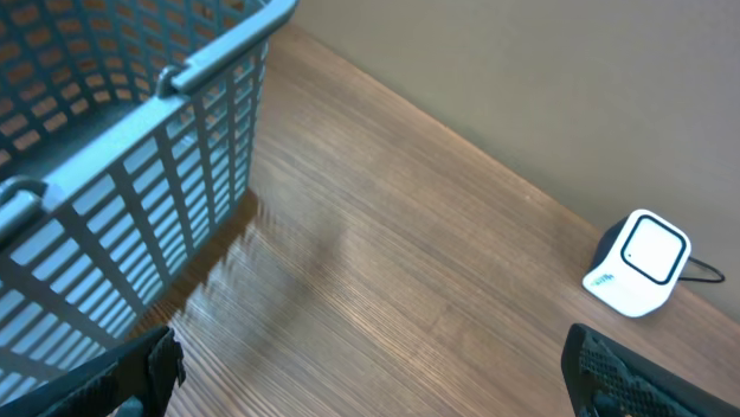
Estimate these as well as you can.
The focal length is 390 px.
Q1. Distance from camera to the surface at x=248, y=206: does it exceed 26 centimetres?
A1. Yes.

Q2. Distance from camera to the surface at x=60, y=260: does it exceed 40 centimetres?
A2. No.

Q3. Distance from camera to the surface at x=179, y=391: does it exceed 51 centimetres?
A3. No.

